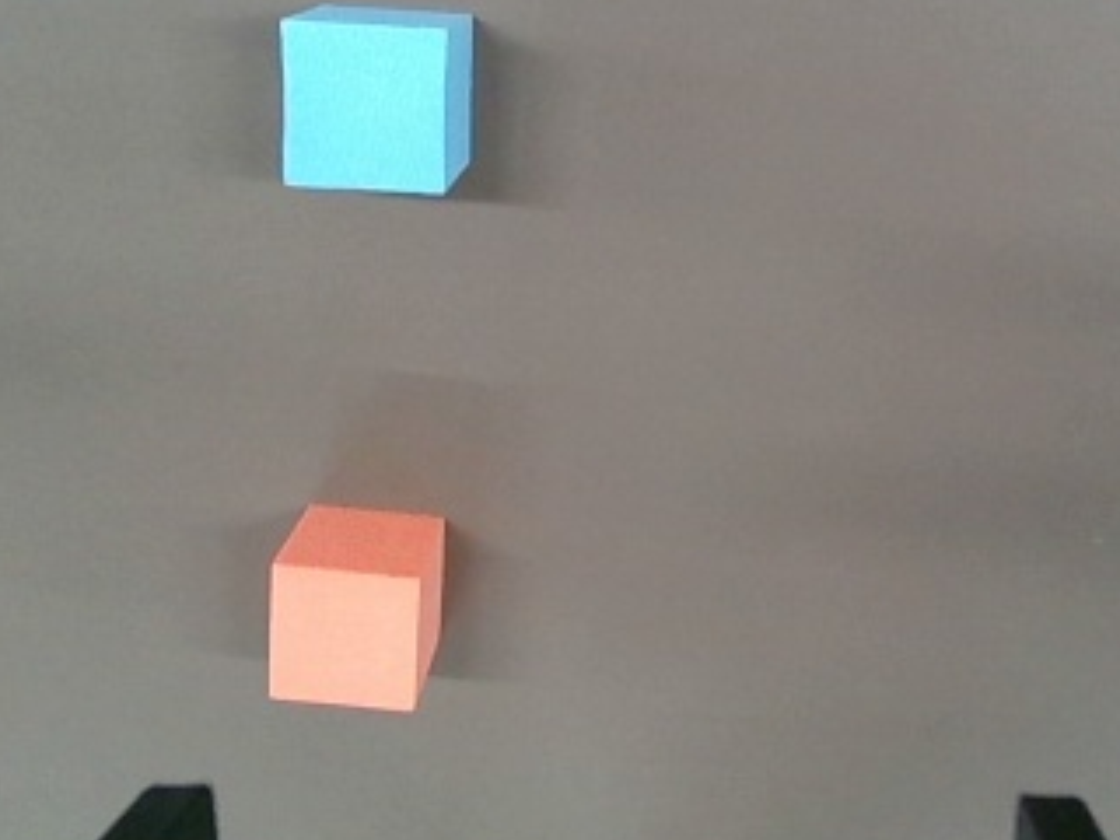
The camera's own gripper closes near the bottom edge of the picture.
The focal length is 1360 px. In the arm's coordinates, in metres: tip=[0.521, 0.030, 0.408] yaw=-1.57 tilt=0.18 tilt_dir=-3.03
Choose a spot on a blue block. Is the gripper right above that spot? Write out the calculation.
Blue block: at (372, 78)
Spot straight below the gripper: (662, 190)
Error right in the picture ~ -0.100 m
Error up in the picture ~ 0.054 m
Picture right, in the arm's axes = (cos(yaw), sin(yaw)) = (cos(-1.57), sin(-1.57)) = (0.001, -1.000)
Picture up, in the arm's axes = (-sin(yaw), cos(yaw)) = (1.000, 0.001)
Move = error right * picture right + error up * picture up = -0.100 * (0.001, -1.000) + 0.054 * (1.000, 0.001) = (0.054, 0.100) m
Goal = tip + move = (0.521, 0.030) + (0.054, 0.100) = (0.575, 0.130) m
Length of the move = sqrt(0.054**2 + 0.100**2) = 0.114 m
Lined up (within 0.02 m)? 0.114 >= 0.02, so no
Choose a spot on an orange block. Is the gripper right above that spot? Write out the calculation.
Orange block: at (355, 586)
Spot straight below the gripper: (662, 190)
Error right in the picture ~ -0.125 m
Error up in the picture ~ -0.149 m
Picture right, in the arm's axes = (cos(yaw), sin(yaw)) = (cos(-1.57), sin(-1.57)) = (0.001, -1.000)
Picture up, in the arm's axes = (-sin(yaw), cos(yaw)) = (1.000, 0.001)
Move = error right * picture right + error up * picture up = -0.125 * (0.001, -1.000) + (-0.149) * (1.000, 0.001) = (-0.149, 0.125) m
Goal = tip + move = (0.521, 0.030) + (-0.149, 0.125) = (0.372, 0.155) m
Length of the move = sqrt((-0.149)**2 + 0.125**2) = 0.194 m
Lined up (within 0.02 m)? 0.194 >= 0.02, so no
